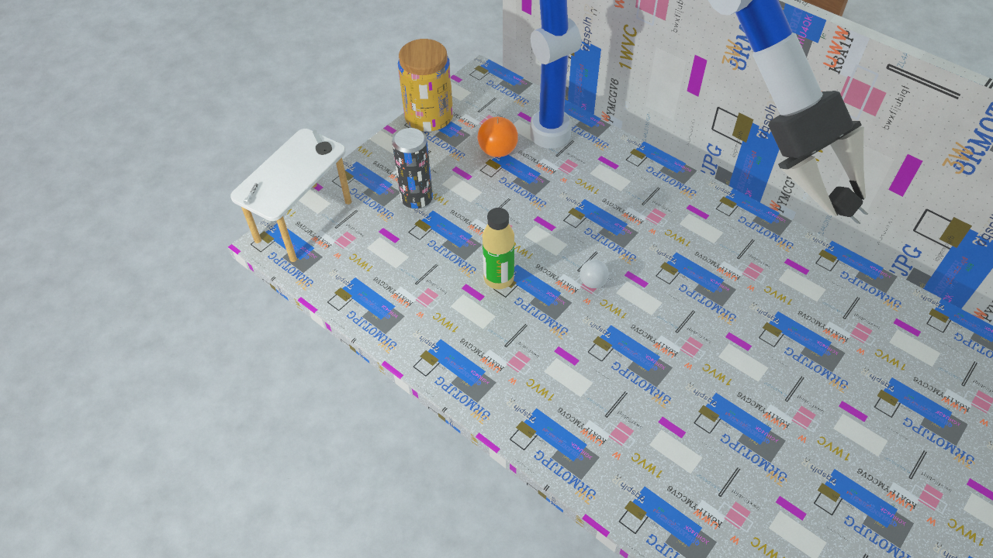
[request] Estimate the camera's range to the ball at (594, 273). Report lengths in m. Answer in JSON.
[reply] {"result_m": 1.21}
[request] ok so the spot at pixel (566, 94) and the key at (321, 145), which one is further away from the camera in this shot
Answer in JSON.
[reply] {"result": "spot at pixel (566, 94)"}
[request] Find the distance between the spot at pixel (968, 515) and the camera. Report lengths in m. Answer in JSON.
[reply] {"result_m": 1.03}
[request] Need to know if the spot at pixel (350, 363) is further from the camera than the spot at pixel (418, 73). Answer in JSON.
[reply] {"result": true}
